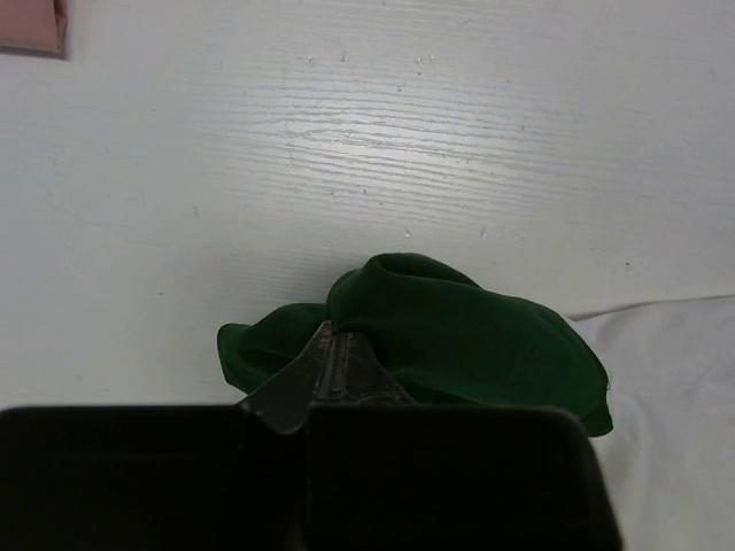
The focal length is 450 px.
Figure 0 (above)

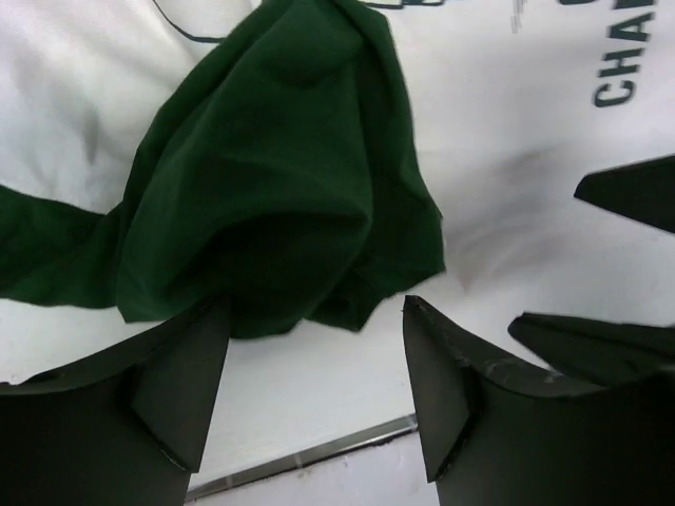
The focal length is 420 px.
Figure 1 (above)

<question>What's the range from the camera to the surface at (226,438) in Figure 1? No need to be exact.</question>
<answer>I'd estimate 283 mm.</answer>
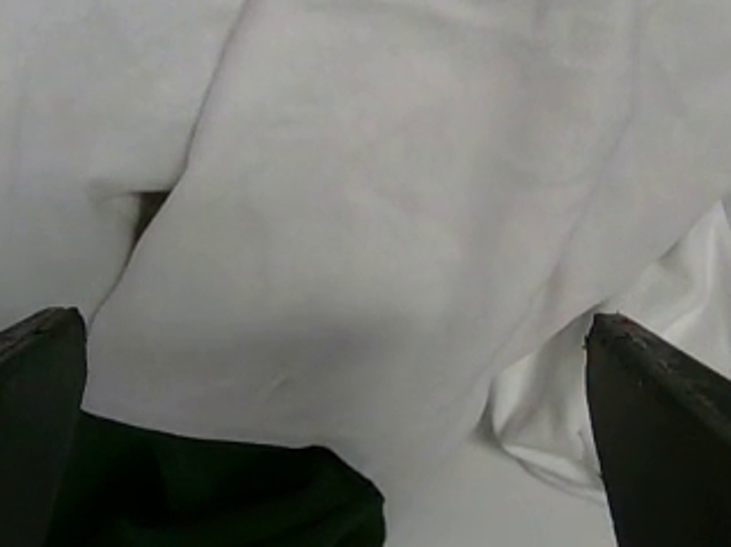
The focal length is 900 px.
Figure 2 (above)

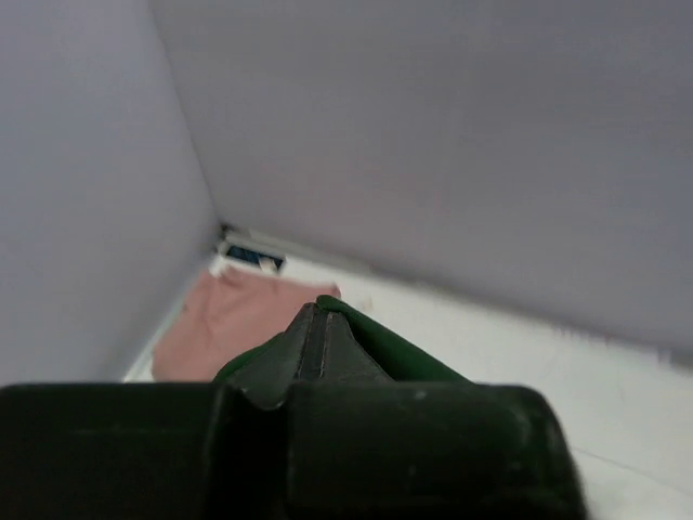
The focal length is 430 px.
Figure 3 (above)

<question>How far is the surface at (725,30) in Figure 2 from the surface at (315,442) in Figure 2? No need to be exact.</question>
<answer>I get 160 mm.</answer>
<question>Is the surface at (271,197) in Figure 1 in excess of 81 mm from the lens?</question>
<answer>Yes.</answer>
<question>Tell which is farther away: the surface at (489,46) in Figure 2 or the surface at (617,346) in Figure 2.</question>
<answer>The surface at (489,46) in Figure 2 is more distant.</answer>
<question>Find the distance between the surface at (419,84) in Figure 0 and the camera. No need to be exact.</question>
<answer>I'd estimate 250 mm.</answer>
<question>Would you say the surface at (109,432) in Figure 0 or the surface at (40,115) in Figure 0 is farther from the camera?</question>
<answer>The surface at (40,115) in Figure 0, by depth.</answer>
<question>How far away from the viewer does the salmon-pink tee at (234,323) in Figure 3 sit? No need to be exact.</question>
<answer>Approximately 593 mm.</answer>
